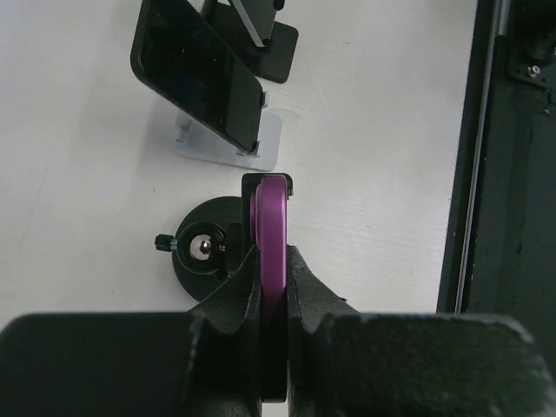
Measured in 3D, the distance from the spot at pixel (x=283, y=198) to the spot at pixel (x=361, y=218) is 303 mm.
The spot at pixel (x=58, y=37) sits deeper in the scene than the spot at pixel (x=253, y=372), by 284 mm.
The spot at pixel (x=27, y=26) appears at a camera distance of 349 mm.
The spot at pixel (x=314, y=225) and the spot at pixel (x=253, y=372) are 315 mm apart.
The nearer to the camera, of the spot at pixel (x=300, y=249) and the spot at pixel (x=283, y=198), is the spot at pixel (x=283, y=198).
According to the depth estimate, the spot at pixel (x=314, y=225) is 381 mm from the camera.
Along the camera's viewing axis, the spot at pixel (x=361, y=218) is 393 mm out.
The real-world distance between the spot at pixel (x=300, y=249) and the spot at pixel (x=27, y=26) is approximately 368 mm.
